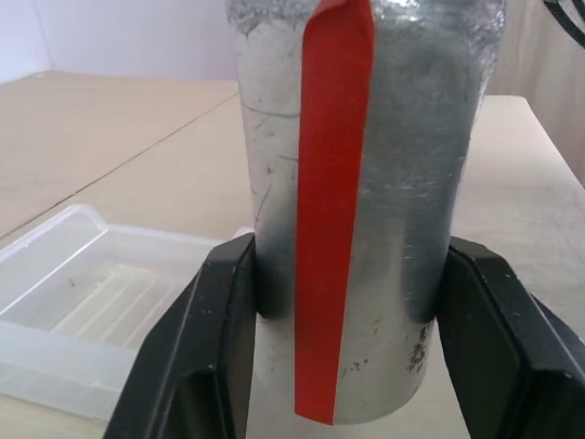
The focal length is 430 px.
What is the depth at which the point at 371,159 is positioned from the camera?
0.067 metres

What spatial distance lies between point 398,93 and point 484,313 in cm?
3.9

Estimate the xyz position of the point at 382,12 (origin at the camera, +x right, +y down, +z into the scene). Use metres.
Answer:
(0.013, -0.030, 0.060)

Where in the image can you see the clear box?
(29,363)

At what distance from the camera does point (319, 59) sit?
0.064 m

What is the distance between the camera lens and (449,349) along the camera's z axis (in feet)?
0.283

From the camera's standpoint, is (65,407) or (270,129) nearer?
(270,129)

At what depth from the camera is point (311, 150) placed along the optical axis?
68 mm

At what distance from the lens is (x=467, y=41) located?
6.4cm

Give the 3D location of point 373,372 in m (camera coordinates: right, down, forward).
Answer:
(0.017, 0.032, 0.088)

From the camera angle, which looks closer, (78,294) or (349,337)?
(349,337)

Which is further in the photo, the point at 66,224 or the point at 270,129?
the point at 66,224

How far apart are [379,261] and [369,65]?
3.3 centimetres

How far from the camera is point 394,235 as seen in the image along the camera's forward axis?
73mm

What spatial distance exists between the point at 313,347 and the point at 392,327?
0.016 m

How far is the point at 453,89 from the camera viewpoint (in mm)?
66

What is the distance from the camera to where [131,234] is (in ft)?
0.811

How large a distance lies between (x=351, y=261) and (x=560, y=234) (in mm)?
263
